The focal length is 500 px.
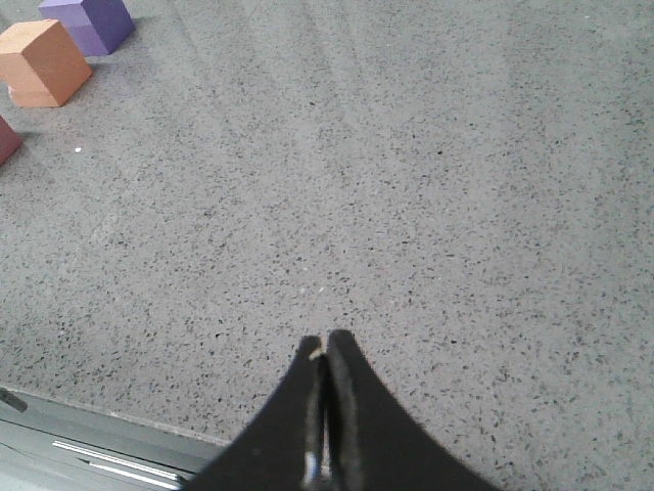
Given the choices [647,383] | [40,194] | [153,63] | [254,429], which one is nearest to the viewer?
[254,429]

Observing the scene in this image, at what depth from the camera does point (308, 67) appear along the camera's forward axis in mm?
461

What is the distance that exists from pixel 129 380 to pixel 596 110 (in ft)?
1.118

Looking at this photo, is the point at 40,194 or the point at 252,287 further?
the point at 40,194

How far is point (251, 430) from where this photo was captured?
7.5 cm

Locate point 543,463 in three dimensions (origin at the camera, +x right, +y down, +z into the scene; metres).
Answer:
(0.092, 0.096, 0.212)

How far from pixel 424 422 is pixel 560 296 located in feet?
0.317

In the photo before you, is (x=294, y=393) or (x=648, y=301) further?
(x=648, y=301)

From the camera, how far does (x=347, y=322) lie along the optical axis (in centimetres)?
27.7

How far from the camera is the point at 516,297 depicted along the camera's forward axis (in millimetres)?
265

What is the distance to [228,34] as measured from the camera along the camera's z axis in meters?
0.538

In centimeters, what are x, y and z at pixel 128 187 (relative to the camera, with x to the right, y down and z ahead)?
(-15.5, -3.6, 40.0)

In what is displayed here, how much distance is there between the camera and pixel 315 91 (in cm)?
43.2

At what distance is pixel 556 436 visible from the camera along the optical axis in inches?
8.59

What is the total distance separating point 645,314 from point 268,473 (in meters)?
0.243

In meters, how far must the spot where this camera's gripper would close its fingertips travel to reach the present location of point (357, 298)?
0.170

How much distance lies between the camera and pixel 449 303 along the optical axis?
0.889ft

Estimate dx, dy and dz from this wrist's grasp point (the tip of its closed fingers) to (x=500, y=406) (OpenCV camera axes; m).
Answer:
(0.077, 0.047, 0.115)

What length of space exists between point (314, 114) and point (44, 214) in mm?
228

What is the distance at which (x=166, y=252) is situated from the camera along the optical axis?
34.4cm

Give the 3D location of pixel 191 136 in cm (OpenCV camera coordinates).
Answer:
(-11.2, -8.2, 42.7)

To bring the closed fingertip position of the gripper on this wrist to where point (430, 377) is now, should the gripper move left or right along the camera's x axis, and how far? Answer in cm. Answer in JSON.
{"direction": "right", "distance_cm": 4.9}

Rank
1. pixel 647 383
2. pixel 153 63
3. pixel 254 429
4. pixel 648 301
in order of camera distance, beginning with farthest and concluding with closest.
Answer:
pixel 153 63
pixel 648 301
pixel 647 383
pixel 254 429

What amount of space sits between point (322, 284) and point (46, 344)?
175mm

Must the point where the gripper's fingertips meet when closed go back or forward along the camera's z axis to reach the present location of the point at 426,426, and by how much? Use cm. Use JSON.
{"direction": "forward", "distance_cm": 11.6}

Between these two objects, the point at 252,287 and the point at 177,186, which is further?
the point at 177,186

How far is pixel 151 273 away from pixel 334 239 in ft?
0.405
